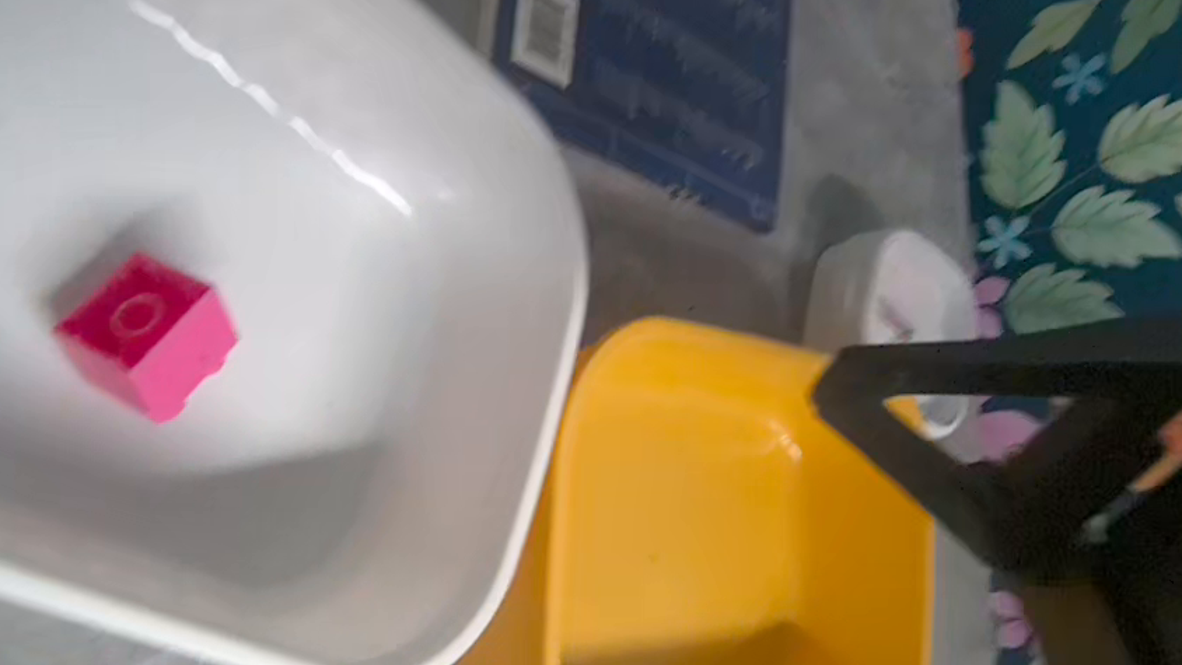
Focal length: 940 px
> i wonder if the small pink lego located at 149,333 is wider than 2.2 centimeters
Yes.
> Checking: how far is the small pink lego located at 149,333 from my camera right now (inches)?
9.3 inches.
